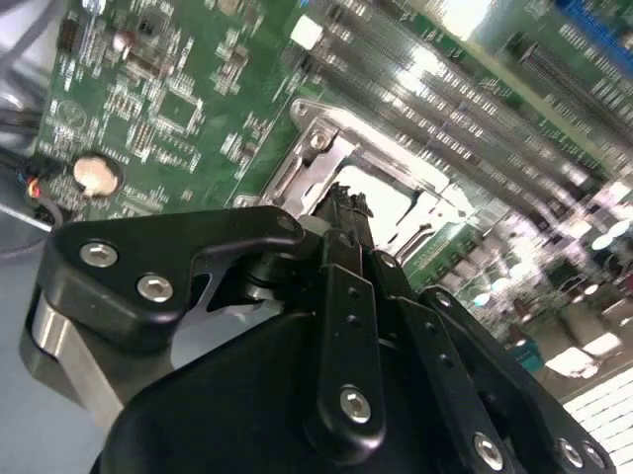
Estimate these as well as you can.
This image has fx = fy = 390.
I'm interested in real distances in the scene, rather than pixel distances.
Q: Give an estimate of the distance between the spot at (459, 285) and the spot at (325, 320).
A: 0.163 metres
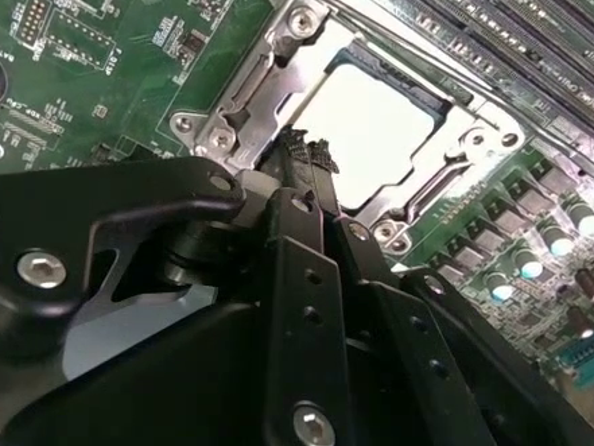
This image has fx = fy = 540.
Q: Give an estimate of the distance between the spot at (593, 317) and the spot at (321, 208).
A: 0.162 metres
